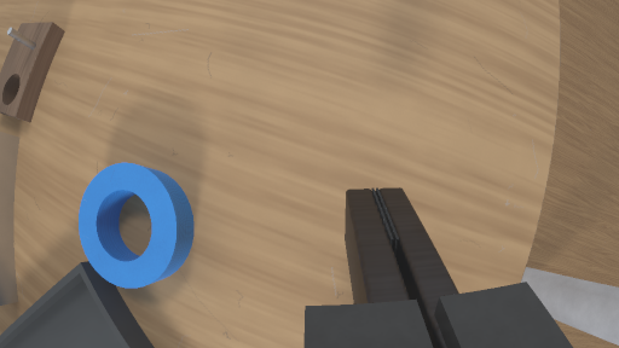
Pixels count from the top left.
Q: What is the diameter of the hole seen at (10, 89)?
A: roughly 2.2cm
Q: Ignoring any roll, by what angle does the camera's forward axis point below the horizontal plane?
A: roughly 83 deg
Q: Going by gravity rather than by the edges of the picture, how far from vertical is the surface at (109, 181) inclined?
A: roughly 90 deg
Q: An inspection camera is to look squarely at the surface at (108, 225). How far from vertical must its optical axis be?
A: roughly 90 deg
